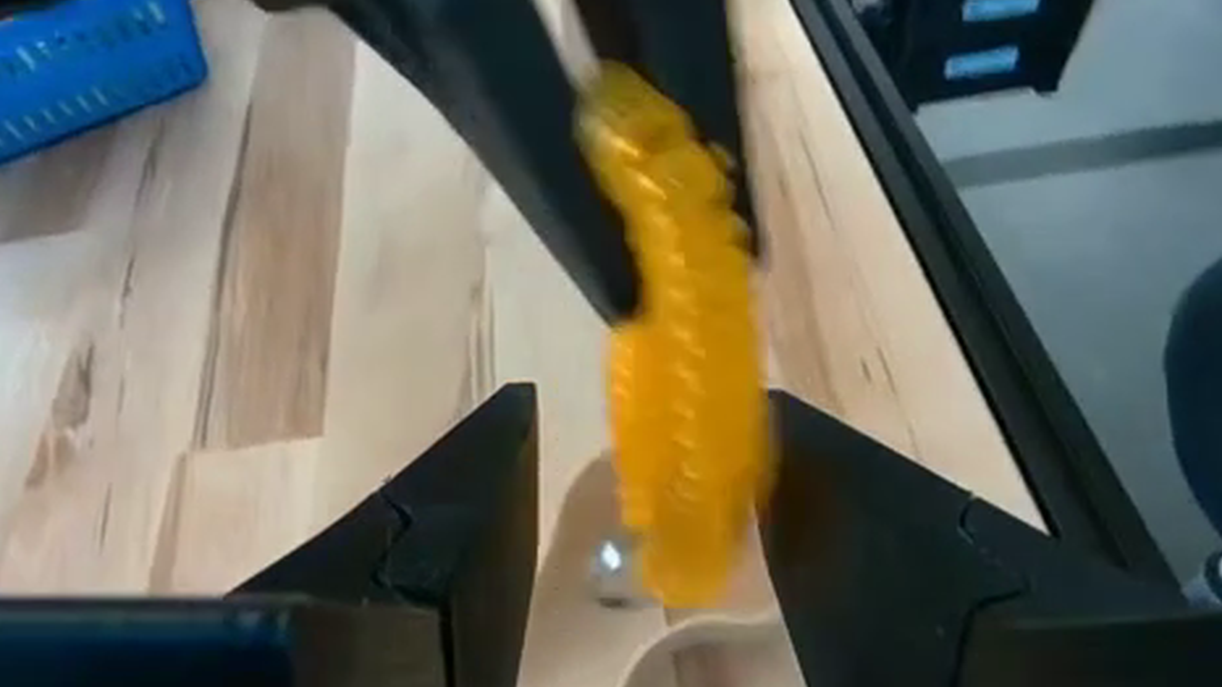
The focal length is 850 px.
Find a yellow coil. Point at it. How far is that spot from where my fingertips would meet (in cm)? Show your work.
Where the fingertips would meet: pixel (643, 438), depth ≈ 11.0 cm
Yellow coil: pixel (690, 410), depth ≈ 9.2 cm
Forward = object depth - fingertip depth = 9.2 - 11.0 = -1.8 cm
Right of the fingertips ≈ 0.4 cm
Down from the fingertips ≈ -0.6 cm
Distance = √(forward² + right² + down²) = √((-1.8)² + 0.4² + (-0.6)²) = 1.9 cm
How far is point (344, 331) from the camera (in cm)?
26.7
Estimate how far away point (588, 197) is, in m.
0.089
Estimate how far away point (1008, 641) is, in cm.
5.5
